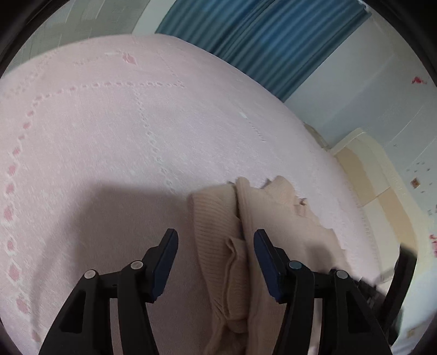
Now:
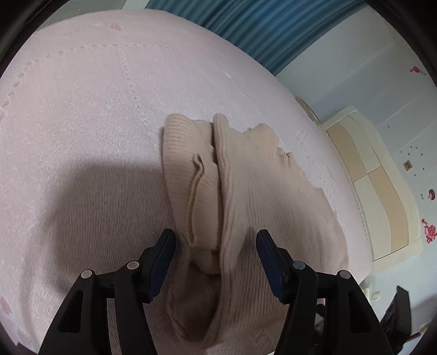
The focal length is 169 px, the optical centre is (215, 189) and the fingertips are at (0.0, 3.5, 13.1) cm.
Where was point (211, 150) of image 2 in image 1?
[237, 222]
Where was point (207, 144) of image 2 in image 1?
[232, 216]
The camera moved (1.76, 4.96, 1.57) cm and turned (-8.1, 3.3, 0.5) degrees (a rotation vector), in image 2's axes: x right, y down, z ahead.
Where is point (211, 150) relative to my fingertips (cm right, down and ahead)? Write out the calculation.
Same point in image 1: (237, 222)
Lens distortion: small
With the camera's turn undone = (237, 222) rotated by (8.1, -3.3, -0.5) degrees = (227, 197)
Disparity in y = 197 − 150 = 47 px
Pixels from centre = 197 − 189 = 8 px
Depth = (focal length × move down − pixels from centre × move ahead) ÷ disparity = (169 × 4.96 − 8 × 1.57) ÷ 47 = (838.24 − 12.56) ÷ 47 = 825.68 ÷ 47 = 17.6 cm
Right of the camera = (x − centre x) × depth ÷ focal length = (211 − 215) × 17.6 ÷ 169 = -0.4 cm
Down from the camera = (y − centre y) × depth ÷ focal length = (150 − 189) × 17.6 ÷ 169 = -4.1 cm
Offset = (right, down, depth) − fingertips = (-0.4, -4.1, 17.6) − (0.0, 3.5, 13.1) = (-0.4, -7.6, 4.5) cm
Between the fingers? no
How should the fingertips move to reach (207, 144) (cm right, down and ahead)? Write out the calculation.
Same point in image 1: (232, 216)
Lens distortion: small
With the camera's turn undone = (232, 216) rotated by (8.1, -3.3, -0.5) degrees = (222, 192)
Disparity in y = 192 − 144 = 48 px
Pixels from centre = 192 − 189 = 3 px
Depth = (focal length × move down − pixels from centre × move ahead) ÷ disparity = (169 × 4.96 − 3 × 1.57) ÷ 48 = (838.24 − 4.71) ÷ 48 = 833.53 ÷ 48 = 17.4 cm
Right of the camera ≈ -0.9 cm
Down from the camera ≈ -4.8 cm
Offset = (right, down, depth) − fingertips = (-0.9, -4.8, 17.4) − (0.0, 3.5, 13.1) = (-0.9, -8.3, 4.3) cm
Between the fingers? no
